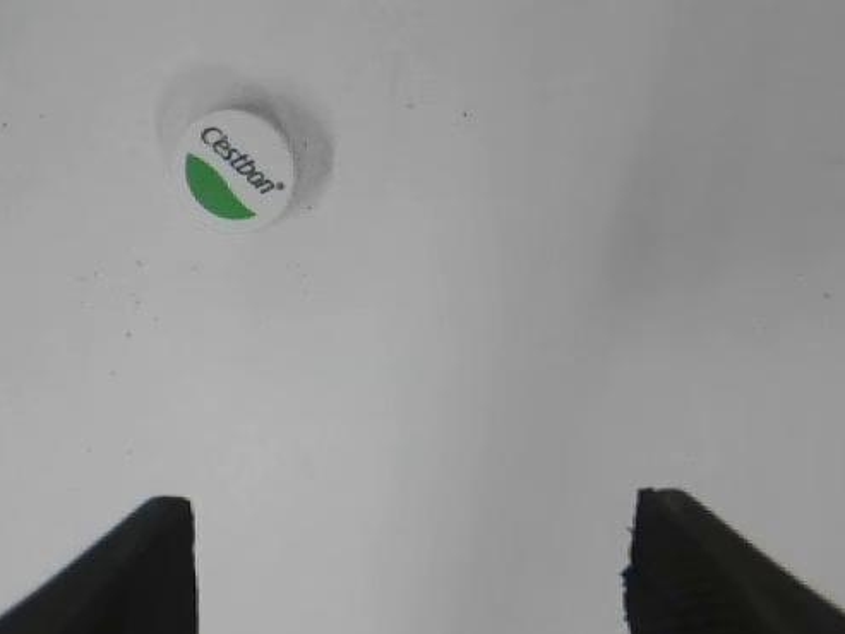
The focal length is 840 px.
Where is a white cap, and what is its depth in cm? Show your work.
Location: (235, 172)
Edge pixels: (191, 125), (280, 215)
Size in the image = √((280 − 191)² + (215 − 125)²) = 127 px
Real size ≈ 3.0 cm
Distance from the camera = focal length × real size ÷ size in the image = 840 × 3.0 ÷ 127 = 19.8 cm
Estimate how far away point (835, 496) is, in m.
0.256
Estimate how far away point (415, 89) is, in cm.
21.7
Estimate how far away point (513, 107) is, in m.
0.220
